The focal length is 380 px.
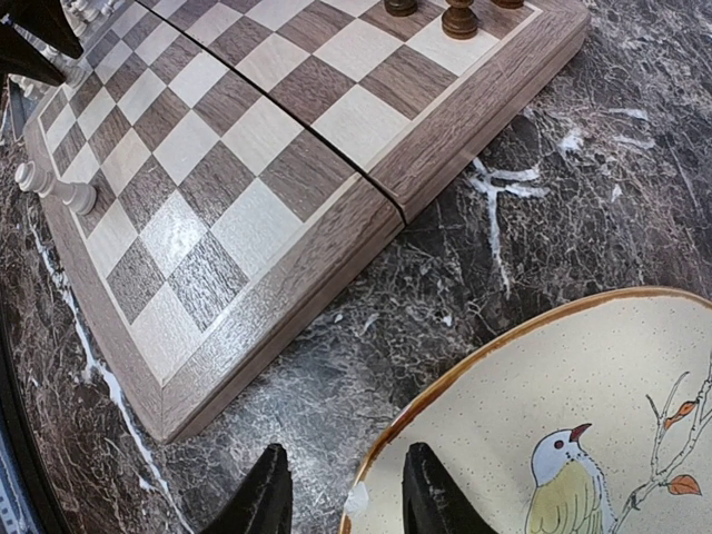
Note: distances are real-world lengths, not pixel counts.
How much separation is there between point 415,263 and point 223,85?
0.125 meters

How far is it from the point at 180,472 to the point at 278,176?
0.152m

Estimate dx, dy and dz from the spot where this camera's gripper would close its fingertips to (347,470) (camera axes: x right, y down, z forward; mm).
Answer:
(0, 33, 51)

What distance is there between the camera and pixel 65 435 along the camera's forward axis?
186 millimetres

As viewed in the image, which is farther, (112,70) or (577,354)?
(112,70)

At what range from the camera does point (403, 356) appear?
0.148 m

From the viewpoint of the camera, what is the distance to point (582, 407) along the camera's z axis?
117mm

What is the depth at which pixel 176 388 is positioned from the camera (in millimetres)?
143

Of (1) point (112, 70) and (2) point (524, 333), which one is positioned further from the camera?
(1) point (112, 70)

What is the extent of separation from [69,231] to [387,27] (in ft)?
0.657

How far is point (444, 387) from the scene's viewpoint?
116 mm

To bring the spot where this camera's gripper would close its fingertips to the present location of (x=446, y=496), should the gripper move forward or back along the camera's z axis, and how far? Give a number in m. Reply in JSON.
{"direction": "back", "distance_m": 0.027}

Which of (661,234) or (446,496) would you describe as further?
(661,234)

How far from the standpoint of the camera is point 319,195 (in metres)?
0.141

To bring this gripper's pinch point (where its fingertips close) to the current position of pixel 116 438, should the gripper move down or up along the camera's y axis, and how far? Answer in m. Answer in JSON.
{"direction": "down", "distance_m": 0.046}

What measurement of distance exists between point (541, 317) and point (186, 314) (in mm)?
134

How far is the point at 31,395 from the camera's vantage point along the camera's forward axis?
0.656 ft

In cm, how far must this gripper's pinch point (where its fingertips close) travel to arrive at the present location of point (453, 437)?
4.9

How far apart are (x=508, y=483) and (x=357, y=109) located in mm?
157

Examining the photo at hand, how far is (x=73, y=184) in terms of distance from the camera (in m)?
0.163

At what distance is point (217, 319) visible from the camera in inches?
5.64

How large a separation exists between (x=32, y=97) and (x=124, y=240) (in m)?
0.286

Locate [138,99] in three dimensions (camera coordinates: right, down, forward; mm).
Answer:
(-119, -96, 182)

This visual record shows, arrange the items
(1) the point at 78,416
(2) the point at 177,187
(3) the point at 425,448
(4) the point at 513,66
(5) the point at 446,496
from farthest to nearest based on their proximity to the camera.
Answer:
(1) the point at 78,416
(2) the point at 177,187
(4) the point at 513,66
(3) the point at 425,448
(5) the point at 446,496

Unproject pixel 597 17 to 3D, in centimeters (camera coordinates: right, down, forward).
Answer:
(14.3, -14.2, 15.1)

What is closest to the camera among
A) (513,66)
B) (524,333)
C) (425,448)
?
(425,448)

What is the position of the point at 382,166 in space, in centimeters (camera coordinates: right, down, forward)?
(1.3, -3.7, 13.7)
